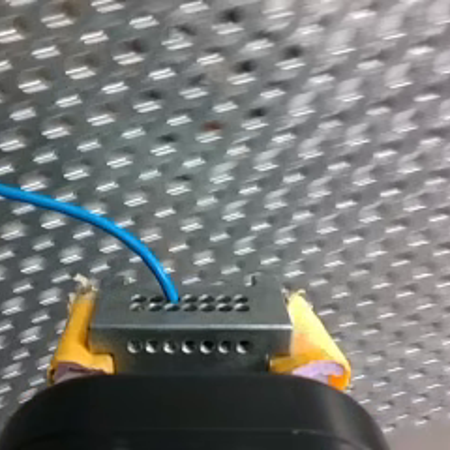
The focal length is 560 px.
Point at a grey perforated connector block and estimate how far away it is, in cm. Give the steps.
Location: (214, 332)
Endpoints: (90, 332), (288, 322)
Apparent size = sqrt((288 - 90)^2 + (332 - 322)^2) = 198 px
True size ≈ 4.0 cm
Depth = focal length * true size / apparent size = 560 * 4.0 / 198 = 11.3 cm
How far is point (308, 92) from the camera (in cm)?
23.0
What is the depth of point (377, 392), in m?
0.323
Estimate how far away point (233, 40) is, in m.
0.218
